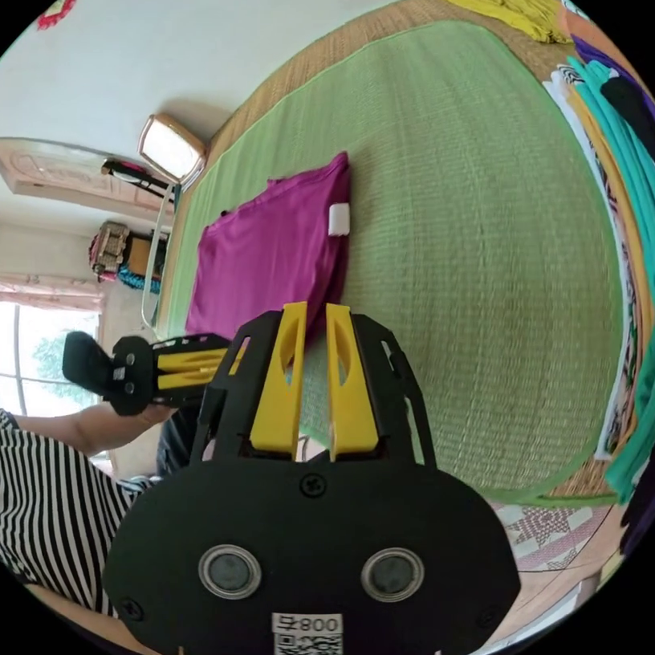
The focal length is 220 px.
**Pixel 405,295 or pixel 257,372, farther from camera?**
Pixel 405,295.

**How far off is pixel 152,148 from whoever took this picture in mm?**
595 millimeters.

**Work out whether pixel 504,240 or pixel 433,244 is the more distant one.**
Pixel 433,244.

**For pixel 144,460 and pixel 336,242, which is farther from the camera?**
Pixel 144,460.

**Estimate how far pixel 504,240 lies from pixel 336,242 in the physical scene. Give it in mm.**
157 millimeters.

